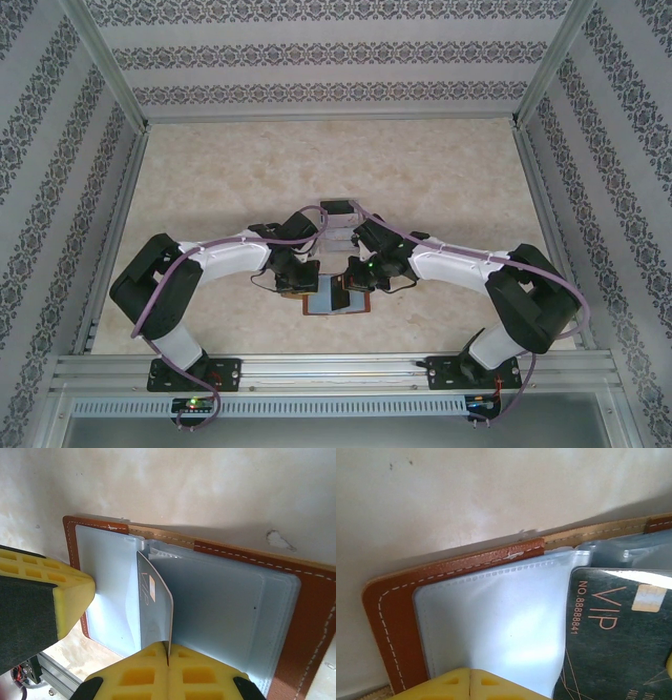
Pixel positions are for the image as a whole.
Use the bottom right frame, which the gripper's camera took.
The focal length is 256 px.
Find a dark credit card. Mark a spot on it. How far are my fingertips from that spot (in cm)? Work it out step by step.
Where the fingertips would meet: at (470, 681), depth ≈ 9.4 cm
Dark credit card: at (615, 651), depth ≈ 10.4 cm
Ahead = object depth - fingertip depth = 10.4 - 9.4 = 1.0 cm
Right of the fingertips ≈ 6.0 cm
Down from the fingertips ≈ -0.9 cm
Straight-line distance = sqrt(ahead^2 + right^2 + down^2) = sqrt(1.0^2 + 6.0^2 + (-0.9)^2) = 6.1 cm
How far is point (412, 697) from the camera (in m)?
0.069
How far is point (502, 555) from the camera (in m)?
0.078
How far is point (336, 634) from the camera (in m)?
0.072
